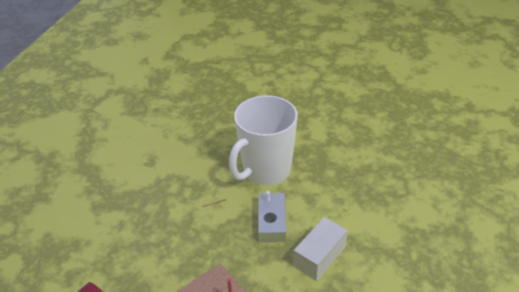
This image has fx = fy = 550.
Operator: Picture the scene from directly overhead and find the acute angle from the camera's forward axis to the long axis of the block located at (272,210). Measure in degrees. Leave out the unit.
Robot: 2
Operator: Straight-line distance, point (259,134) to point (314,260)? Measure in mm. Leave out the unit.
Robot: 178
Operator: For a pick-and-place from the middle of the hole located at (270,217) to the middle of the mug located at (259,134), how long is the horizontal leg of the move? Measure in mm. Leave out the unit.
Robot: 113
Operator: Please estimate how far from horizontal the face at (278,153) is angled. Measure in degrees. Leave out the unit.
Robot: 86
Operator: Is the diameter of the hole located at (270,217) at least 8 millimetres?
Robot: Yep.
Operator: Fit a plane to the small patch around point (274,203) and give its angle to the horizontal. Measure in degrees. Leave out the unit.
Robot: 1
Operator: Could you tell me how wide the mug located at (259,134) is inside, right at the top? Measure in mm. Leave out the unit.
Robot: 82
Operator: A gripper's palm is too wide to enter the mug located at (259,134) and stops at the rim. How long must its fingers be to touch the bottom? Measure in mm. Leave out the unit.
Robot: 99
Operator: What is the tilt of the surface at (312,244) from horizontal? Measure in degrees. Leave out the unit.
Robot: 0
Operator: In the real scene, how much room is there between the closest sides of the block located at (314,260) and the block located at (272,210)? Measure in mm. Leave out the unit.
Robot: 30
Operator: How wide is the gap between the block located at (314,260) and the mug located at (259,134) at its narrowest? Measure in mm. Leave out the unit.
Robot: 106
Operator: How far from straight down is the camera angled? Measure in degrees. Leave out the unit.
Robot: 48
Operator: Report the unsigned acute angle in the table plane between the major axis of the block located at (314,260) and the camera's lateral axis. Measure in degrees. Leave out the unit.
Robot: 51
